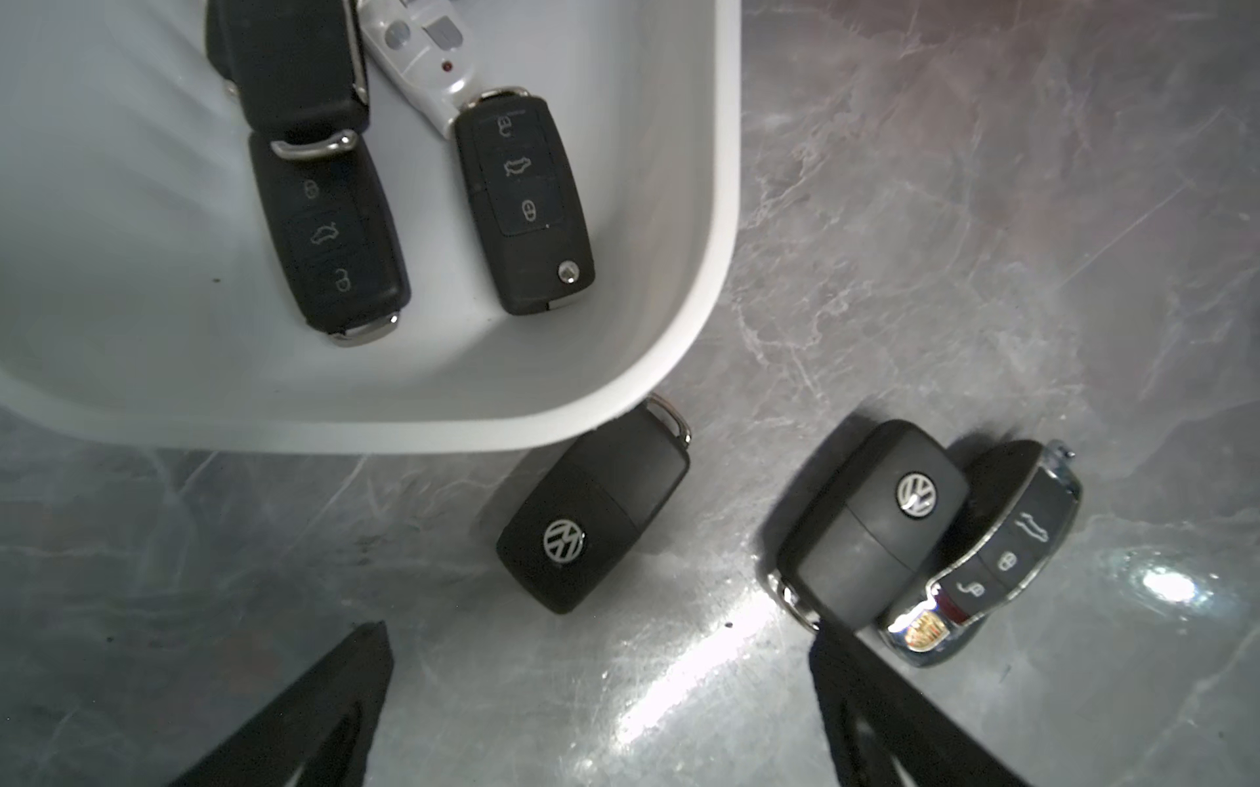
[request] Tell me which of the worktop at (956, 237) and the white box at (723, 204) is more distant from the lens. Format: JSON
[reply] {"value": "worktop"}
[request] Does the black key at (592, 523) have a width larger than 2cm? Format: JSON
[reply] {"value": true}
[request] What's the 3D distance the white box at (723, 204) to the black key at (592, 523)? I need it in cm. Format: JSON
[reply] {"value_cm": 9.0}
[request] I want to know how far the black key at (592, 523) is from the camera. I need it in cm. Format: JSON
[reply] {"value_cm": 13.4}
